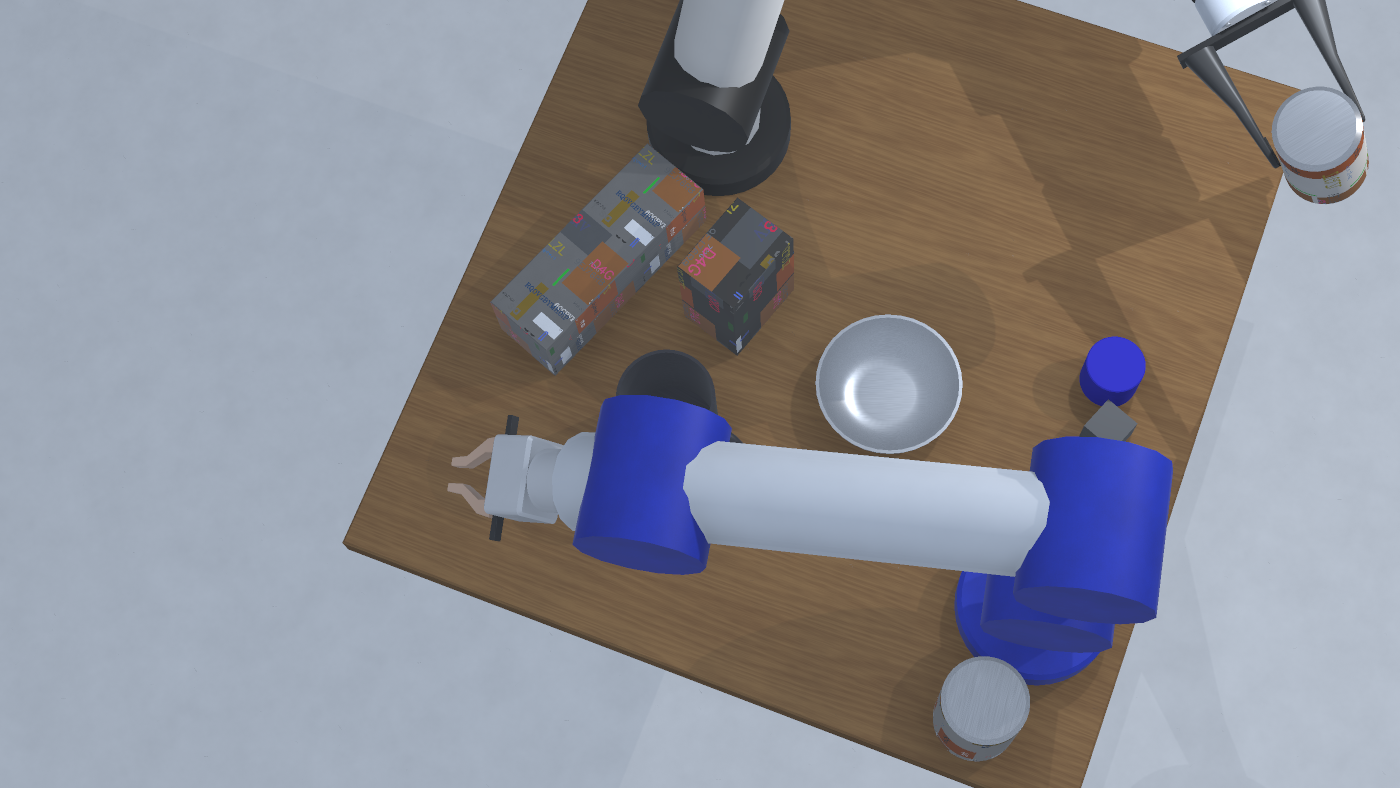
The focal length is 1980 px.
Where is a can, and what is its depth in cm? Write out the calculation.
Location: (1321, 144)
Endpoints: (1279, 159), (1363, 131)
Apparent size = √((1363 − 1279)² + (159 − 131)²) = 89 px
True size ≈ 6.4 cm
Depth = focal length × true size ÷ apparent size = 1980 × 6.4 ÷ 89 = 142.4 cm
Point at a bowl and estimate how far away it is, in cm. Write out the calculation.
Location: (889, 384)
Endpoints: (816, 384), (961, 384)
Apparent size = 961 − 816 = 145 px
True size ≈ 13.3 cm
Depth = focal length × true size ÷ apparent size = 1980 × 13.3 ÷ 145 = 181.6 cm
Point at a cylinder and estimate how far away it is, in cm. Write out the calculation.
Location: (1112, 371)
Endpoints: (1096, 403), (1127, 340)
Apparent size = √((1127 − 1096)² + (403 − 340)²) = 70 px
True size ≈ 6.4 cm
Depth = focal length × true size ÷ apparent size = 1980 × 6.4 ÷ 70 = 181.0 cm
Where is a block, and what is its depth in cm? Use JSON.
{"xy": [1109, 424], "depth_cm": 178.6}
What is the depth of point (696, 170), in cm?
188.2
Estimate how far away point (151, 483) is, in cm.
279.6
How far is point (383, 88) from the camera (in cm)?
297.2
